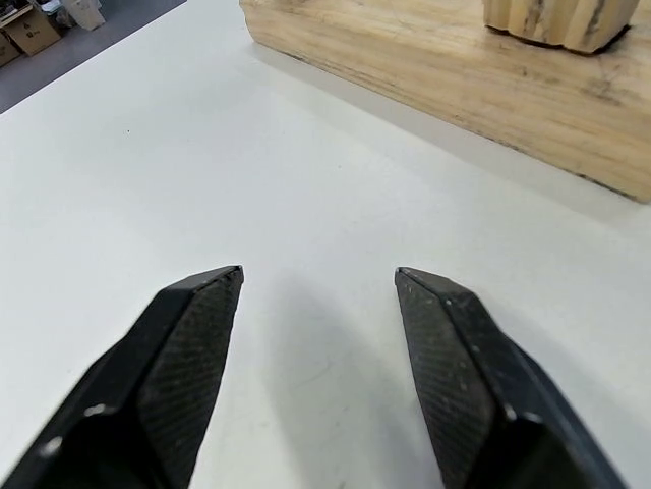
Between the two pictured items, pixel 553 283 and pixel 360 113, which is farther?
pixel 360 113

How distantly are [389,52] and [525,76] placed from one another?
6.7cm

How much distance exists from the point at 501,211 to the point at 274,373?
0.099 meters

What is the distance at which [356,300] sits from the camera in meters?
0.109

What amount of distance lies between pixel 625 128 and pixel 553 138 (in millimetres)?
22

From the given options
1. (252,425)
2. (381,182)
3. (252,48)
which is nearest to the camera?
(252,425)

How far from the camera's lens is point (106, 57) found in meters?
0.316

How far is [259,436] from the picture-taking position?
9.3 centimetres

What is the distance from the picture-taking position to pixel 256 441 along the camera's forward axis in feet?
0.303

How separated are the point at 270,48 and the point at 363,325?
0.232 m

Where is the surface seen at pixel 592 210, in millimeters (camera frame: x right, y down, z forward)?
(91, -17, 105)

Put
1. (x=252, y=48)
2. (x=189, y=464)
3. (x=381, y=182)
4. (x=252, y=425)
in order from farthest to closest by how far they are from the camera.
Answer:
(x=252, y=48) > (x=381, y=182) > (x=252, y=425) > (x=189, y=464)

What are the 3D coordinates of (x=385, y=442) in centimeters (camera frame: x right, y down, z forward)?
(1.6, 5.0, 8.5)

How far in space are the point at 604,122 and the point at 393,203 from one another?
0.069 metres

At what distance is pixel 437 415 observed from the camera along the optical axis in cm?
6.9

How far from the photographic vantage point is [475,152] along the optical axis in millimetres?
131

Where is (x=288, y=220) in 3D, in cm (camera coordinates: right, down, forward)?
(-1.7, -1.8, 13.8)

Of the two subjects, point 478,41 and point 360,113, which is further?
point 360,113

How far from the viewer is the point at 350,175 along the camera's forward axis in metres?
0.143

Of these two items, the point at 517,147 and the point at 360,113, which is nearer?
the point at 517,147

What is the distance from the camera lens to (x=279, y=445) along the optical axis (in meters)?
0.091

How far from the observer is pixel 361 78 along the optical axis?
0.573ft

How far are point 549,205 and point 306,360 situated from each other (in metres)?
0.101
